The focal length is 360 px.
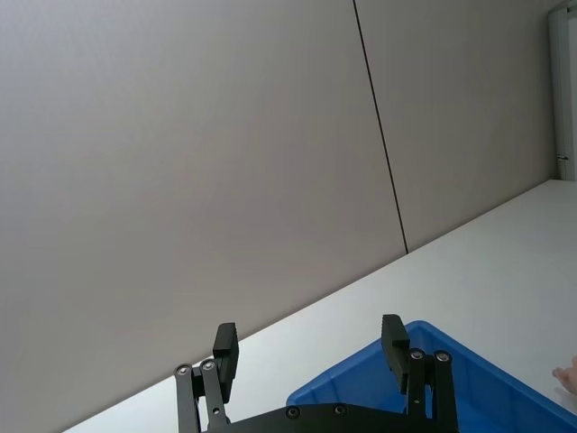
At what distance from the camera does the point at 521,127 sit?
2.421 feet

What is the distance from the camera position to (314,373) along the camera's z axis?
462 mm

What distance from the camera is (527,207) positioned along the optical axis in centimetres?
70.5

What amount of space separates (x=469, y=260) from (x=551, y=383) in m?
0.269

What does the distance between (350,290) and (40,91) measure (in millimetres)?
534

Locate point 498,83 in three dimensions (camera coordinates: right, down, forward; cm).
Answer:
(40.9, -24.9, 69.0)

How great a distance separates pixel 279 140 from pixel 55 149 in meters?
0.296

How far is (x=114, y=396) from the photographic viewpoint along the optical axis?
0.512 metres

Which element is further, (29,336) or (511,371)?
(29,336)

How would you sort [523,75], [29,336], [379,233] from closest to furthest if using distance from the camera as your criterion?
[29,336], [379,233], [523,75]

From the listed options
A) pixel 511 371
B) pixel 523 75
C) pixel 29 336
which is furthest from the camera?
pixel 523 75

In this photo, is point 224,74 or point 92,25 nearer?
point 92,25

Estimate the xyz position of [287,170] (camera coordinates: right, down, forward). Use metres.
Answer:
(-0.004, -0.064, 0.558)

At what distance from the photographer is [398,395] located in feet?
1.228

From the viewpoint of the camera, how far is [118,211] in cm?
47.5

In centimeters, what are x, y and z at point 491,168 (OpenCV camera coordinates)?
(41.6, -8.7, 72.7)

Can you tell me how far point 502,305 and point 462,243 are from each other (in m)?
0.192

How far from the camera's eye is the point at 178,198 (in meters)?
0.503

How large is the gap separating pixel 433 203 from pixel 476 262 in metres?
0.144

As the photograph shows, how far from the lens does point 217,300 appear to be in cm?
55.0

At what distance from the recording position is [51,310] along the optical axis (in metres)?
0.464

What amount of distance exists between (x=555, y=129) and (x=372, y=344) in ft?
2.276
